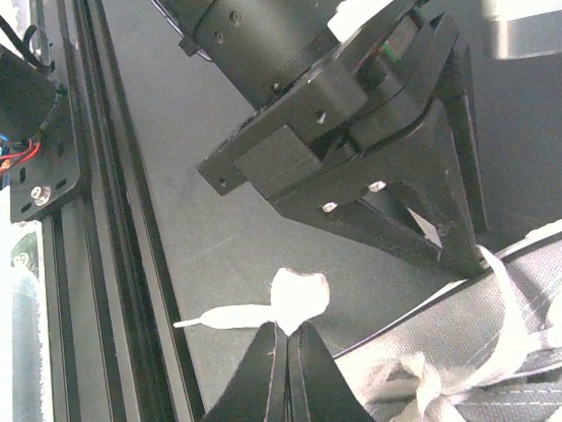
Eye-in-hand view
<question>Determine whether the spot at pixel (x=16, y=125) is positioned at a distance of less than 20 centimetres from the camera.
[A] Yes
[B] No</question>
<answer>[B]</answer>
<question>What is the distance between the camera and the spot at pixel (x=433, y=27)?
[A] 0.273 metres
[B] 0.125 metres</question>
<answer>[B]</answer>
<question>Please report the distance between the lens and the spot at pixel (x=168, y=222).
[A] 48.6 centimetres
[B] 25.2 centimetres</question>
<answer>[B]</answer>
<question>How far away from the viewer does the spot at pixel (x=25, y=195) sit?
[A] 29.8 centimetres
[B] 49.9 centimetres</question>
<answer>[A]</answer>
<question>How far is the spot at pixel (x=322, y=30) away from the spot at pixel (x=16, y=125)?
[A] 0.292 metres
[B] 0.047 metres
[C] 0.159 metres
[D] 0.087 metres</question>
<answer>[A]</answer>
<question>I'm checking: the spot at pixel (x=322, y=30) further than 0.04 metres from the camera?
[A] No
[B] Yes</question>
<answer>[B]</answer>
